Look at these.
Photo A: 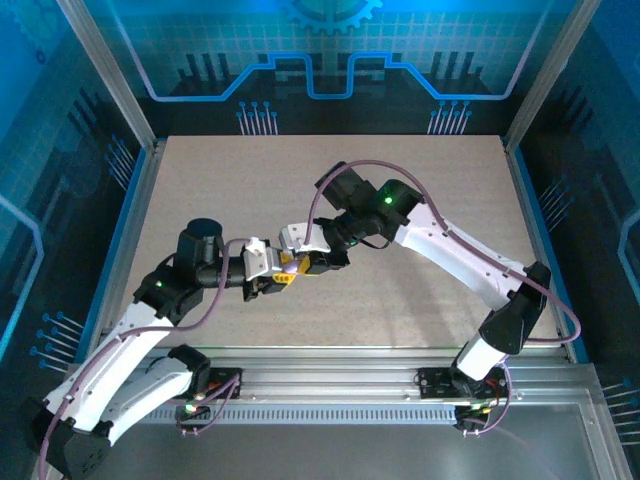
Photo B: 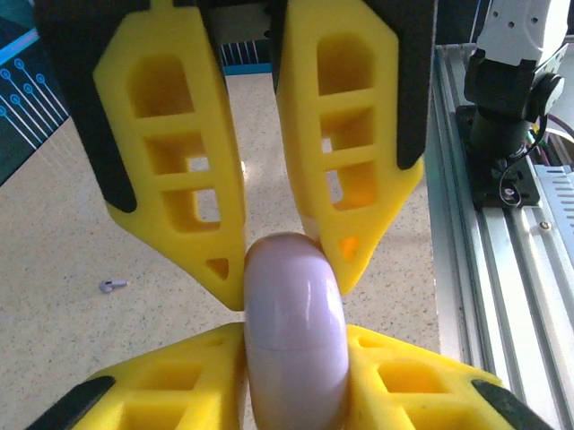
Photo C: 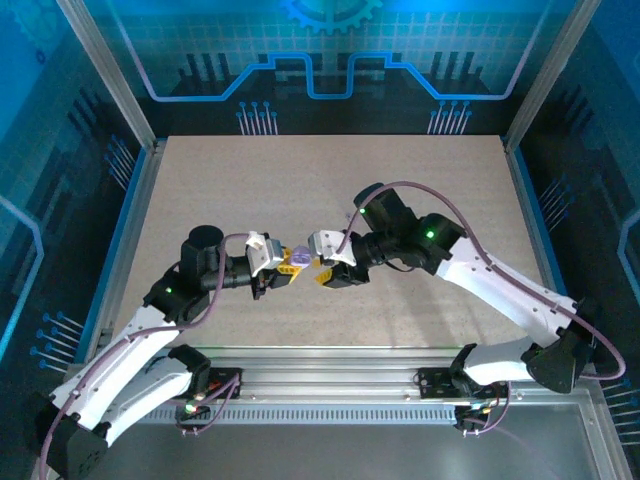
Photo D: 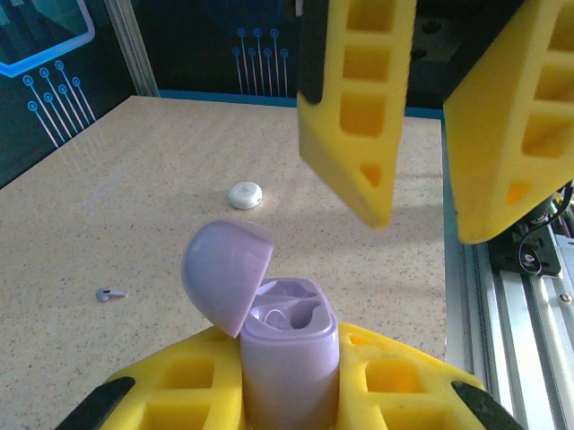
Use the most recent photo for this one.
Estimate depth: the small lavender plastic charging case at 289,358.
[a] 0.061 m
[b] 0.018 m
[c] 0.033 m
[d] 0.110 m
a
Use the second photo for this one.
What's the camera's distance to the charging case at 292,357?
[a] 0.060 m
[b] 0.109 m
a
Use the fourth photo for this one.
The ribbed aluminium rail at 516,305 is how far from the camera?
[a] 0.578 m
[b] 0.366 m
b
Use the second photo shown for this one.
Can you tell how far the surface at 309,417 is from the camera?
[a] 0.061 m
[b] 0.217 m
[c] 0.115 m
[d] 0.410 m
a
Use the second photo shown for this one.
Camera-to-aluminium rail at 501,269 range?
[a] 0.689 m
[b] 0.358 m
b
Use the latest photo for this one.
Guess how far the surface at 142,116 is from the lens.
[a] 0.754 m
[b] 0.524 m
a
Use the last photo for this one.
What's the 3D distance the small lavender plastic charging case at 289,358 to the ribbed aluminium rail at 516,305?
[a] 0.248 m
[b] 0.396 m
b
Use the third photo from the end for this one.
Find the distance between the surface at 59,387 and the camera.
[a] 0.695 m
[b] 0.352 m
b
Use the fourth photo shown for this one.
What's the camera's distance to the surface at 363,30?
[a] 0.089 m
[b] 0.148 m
a
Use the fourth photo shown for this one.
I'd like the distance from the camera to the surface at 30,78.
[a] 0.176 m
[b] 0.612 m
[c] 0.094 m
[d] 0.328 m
b
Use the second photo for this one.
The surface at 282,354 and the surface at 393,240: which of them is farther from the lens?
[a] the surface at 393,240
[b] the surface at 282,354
a
